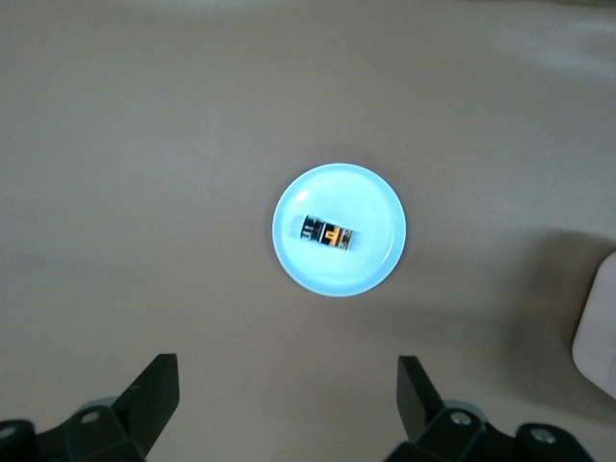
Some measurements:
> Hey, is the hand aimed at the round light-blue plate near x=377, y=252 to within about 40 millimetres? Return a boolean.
False
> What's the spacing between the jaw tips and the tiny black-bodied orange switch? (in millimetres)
343 millimetres
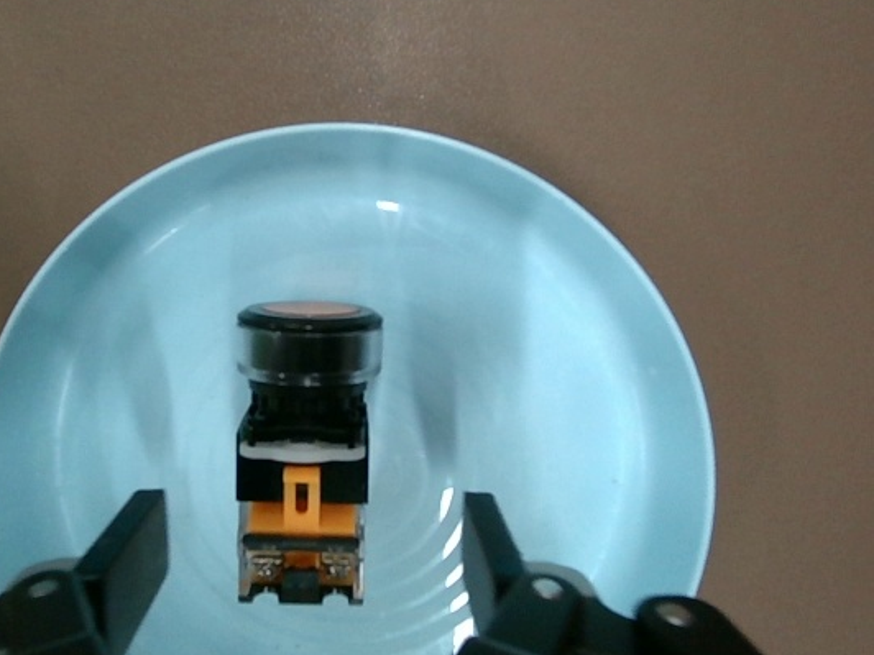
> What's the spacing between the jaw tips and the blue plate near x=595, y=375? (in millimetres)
85 millimetres
